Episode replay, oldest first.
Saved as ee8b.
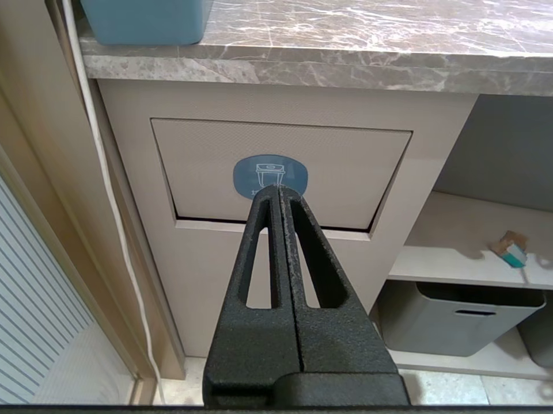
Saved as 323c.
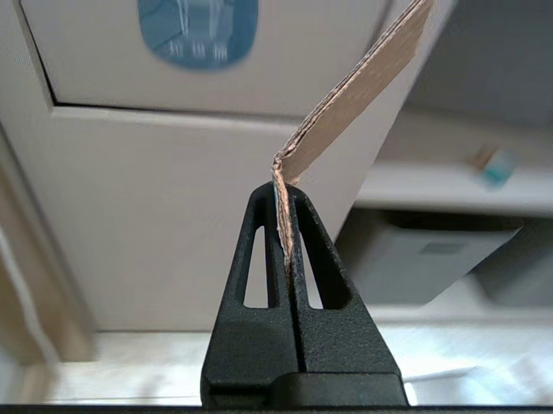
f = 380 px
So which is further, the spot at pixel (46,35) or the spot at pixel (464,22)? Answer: the spot at pixel (464,22)
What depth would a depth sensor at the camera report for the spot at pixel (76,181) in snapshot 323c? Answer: 42.5 cm
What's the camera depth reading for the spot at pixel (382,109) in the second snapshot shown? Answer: 39.1 cm
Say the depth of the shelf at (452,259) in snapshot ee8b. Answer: 70.2 cm
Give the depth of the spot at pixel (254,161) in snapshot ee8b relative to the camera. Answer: 47.9 cm
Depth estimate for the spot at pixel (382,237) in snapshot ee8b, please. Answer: 57.2 cm
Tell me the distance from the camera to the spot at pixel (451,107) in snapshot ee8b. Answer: 40.4 cm
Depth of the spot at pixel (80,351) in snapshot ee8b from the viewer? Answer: 56.4 cm
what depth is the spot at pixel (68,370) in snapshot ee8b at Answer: 52.6 cm
